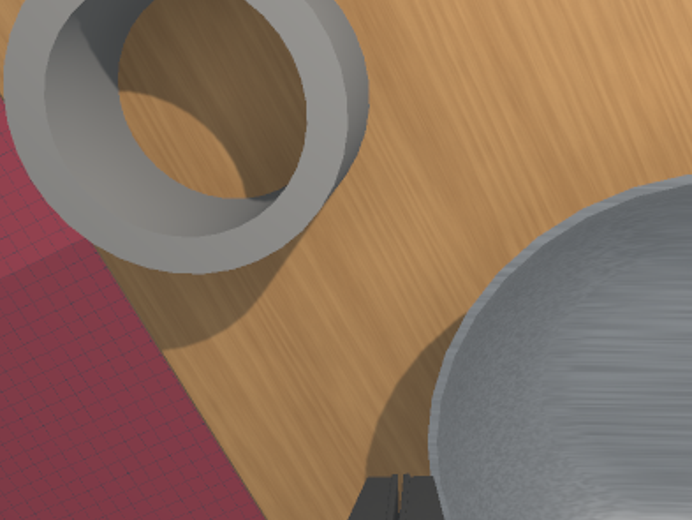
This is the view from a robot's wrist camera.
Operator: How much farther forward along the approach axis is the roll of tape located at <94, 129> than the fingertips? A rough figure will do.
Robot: about 13 cm
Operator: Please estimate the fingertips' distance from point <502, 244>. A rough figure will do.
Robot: about 15 cm
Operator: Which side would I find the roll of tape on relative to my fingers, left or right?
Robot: left
